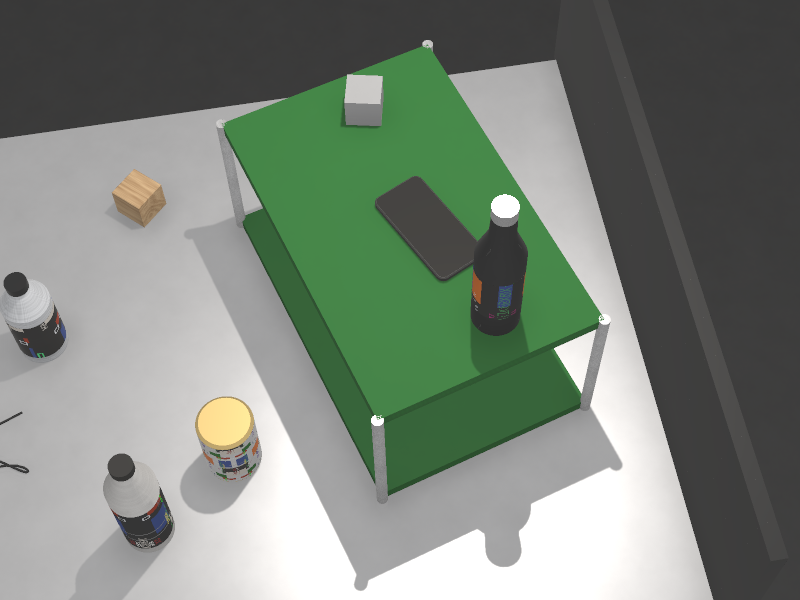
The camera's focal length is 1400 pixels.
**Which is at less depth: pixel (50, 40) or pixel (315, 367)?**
pixel (315, 367)

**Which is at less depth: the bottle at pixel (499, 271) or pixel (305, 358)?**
bottle at pixel (499, 271)

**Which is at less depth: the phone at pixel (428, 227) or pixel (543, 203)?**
phone at pixel (428, 227)

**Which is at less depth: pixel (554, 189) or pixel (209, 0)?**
pixel (554, 189)

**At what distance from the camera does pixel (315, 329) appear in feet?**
6.3

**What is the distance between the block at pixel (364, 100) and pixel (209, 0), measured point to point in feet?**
5.3

